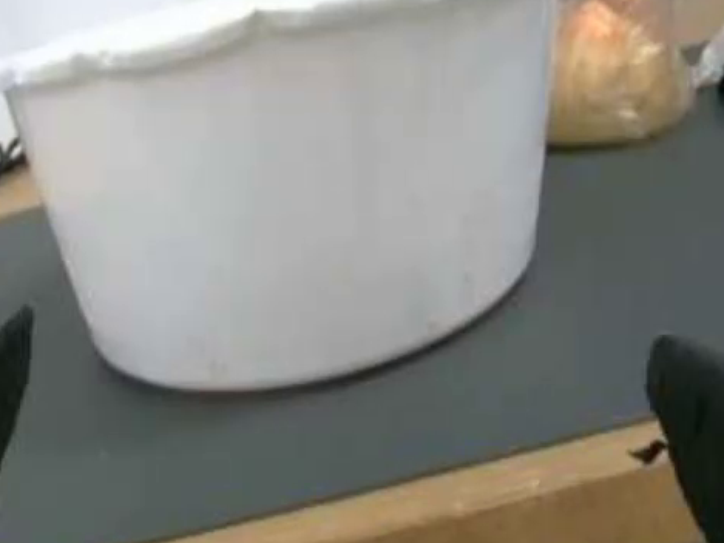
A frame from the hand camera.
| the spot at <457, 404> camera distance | 0.229 meters |
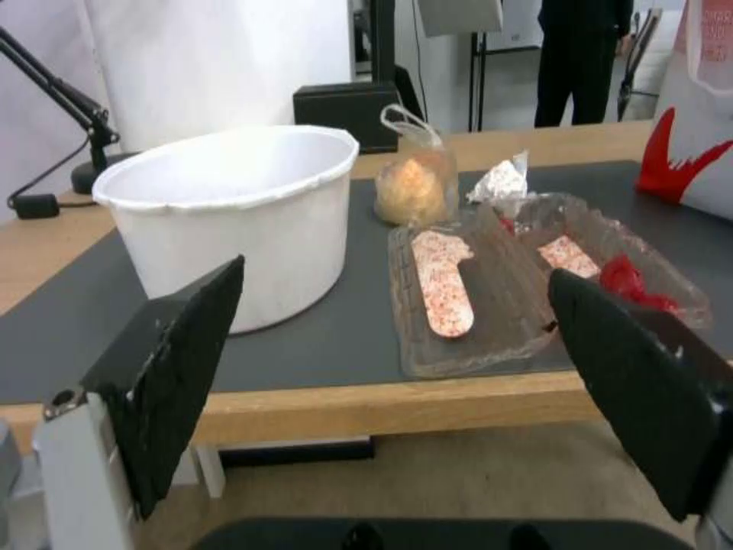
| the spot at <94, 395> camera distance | 0.072 meters |
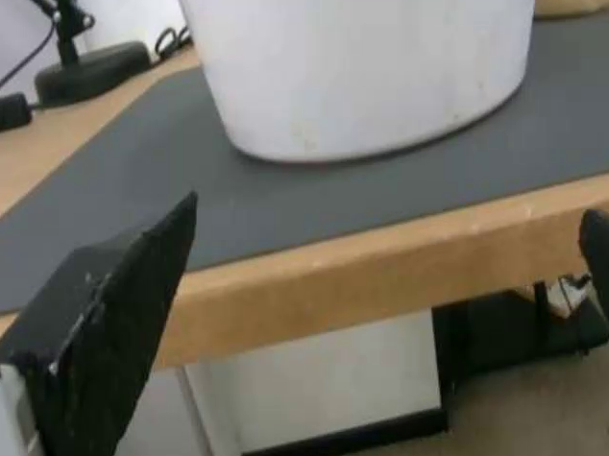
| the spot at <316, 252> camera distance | 0.181 meters |
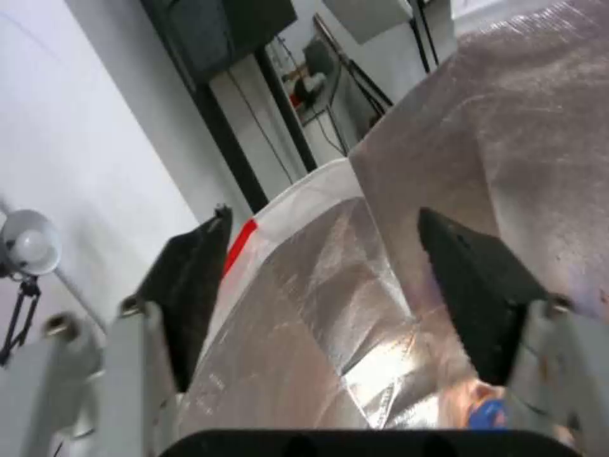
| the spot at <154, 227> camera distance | 0.816 meters |
